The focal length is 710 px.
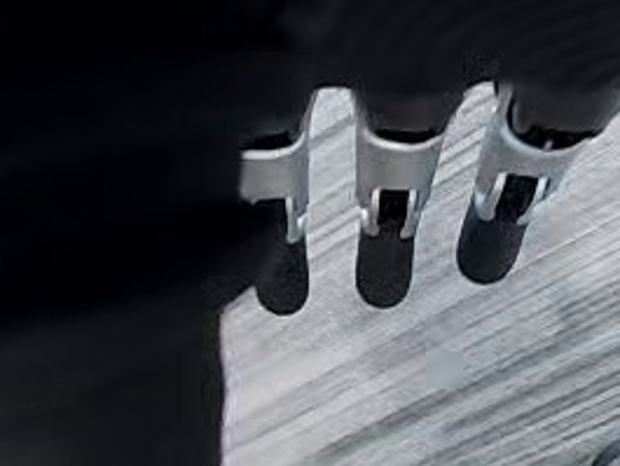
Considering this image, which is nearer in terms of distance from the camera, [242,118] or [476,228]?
[242,118]

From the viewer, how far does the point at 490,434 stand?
0.524m

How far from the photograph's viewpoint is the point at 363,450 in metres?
0.562

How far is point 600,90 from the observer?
10.2 cm

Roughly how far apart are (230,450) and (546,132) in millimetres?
542

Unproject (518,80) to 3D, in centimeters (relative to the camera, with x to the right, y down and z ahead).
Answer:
(2.7, -1.9, 9.4)

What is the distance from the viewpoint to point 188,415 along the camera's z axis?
0.203 ft

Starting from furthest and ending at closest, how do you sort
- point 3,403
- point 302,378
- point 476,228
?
point 302,378, point 476,228, point 3,403

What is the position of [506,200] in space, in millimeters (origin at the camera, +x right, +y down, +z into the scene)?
(42, -7, 153)

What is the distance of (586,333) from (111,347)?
0.513m

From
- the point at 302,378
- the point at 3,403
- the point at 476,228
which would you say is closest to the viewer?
the point at 3,403

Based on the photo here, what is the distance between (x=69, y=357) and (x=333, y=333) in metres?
0.551

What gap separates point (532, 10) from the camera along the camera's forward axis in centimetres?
7.9

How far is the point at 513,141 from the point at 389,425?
1.509ft

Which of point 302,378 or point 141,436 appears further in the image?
point 302,378

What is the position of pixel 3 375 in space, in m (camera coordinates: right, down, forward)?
(-0.021, 0.010, 0.049)

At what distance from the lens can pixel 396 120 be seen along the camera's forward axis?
13.2 centimetres

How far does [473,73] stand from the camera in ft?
0.294

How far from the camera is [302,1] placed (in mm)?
62

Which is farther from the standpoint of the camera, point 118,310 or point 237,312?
point 237,312

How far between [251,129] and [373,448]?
53.3 cm

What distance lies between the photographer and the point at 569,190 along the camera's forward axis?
538 millimetres

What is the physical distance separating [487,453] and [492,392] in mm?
47
